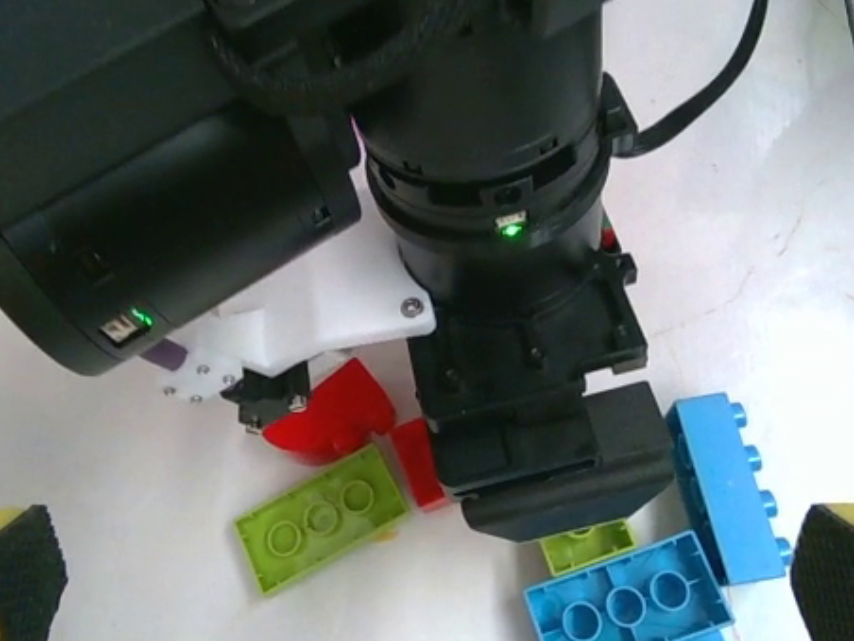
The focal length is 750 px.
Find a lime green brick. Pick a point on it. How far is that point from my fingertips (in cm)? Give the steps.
Where the fingertips would meet: at (421, 544), depth ≈ 9.4 cm
Lime green brick: at (314, 519), depth ≈ 29.1 cm
Ahead = object depth − fingertip depth = 29.1 − 9.4 = 19.7 cm
Right of the fingertips ≈ -3.9 cm
Down from the fingertips ≈ 6.4 cm
Total distance = √(ahead² + right² + down²) = √(19.7² + (-3.9)² + 6.4²) = 21.1 cm
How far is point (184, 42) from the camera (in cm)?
10.3
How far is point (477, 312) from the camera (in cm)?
19.5
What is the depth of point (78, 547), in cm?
30.7
